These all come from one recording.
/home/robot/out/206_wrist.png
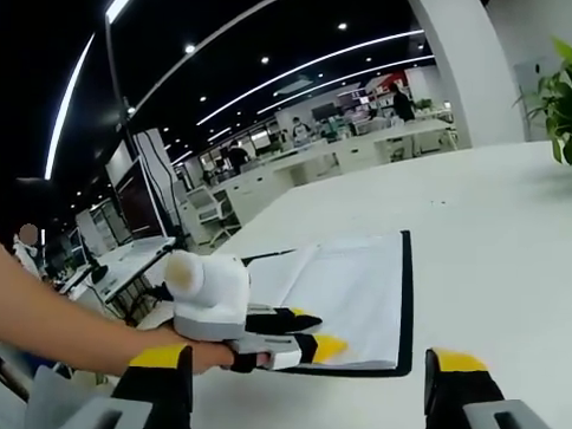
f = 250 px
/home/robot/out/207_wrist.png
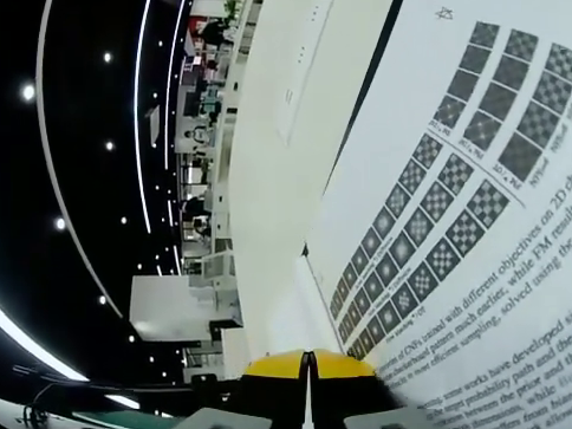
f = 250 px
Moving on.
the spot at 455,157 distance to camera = 2.4 inches.
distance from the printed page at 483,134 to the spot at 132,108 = 213.9 inches.
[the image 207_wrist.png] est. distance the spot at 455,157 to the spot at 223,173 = 101.7 inches.
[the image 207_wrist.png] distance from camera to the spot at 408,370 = 2.7 inches.
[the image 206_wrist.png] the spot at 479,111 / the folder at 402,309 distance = 108.2 inches.
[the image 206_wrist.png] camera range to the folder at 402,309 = 10.9 inches.
